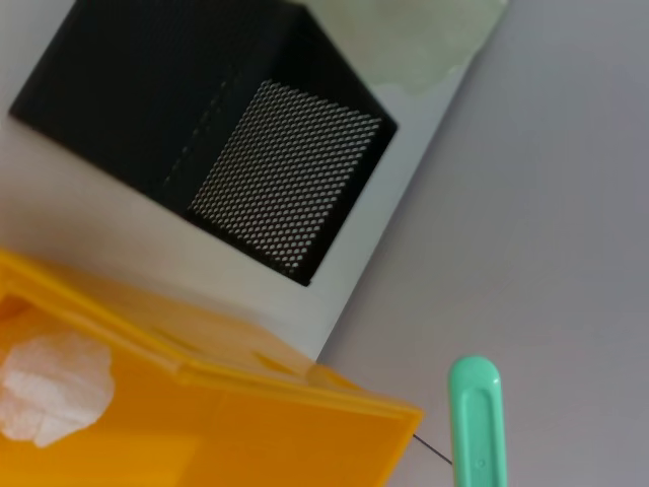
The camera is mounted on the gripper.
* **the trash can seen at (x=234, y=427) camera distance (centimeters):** 38.3
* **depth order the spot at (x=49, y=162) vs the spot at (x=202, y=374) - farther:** spot at (x=49, y=162)
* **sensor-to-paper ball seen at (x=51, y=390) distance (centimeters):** 23.7
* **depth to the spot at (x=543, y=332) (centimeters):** 38.7
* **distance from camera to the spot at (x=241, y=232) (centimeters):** 24.8
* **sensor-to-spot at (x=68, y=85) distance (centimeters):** 22.0
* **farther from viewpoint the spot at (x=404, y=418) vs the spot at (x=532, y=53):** spot at (x=532, y=53)
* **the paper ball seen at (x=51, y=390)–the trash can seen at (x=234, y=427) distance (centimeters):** 16.5
